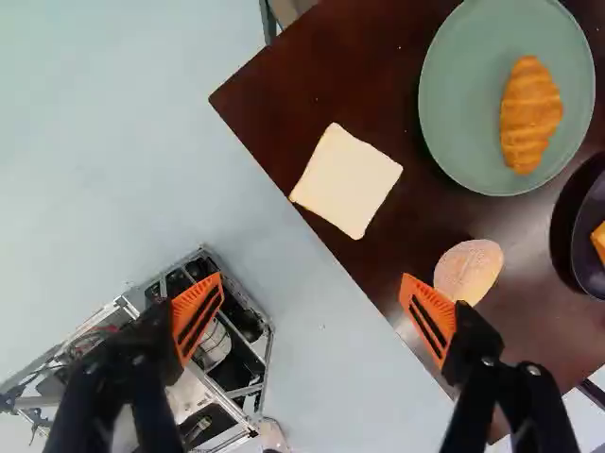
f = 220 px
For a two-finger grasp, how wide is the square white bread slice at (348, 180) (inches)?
Close to 4.4 inches.

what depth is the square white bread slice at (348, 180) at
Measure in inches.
The square white bread slice at (348, 180) sits about 11.4 inches away.

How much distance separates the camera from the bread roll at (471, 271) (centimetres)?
It's 28.9 centimetres away.

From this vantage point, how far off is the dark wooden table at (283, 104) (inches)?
It's roughly 11.3 inches from the lens.

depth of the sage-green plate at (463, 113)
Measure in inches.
Approximately 11.5 inches.

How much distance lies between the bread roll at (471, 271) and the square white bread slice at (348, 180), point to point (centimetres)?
Around 19.8 centimetres.

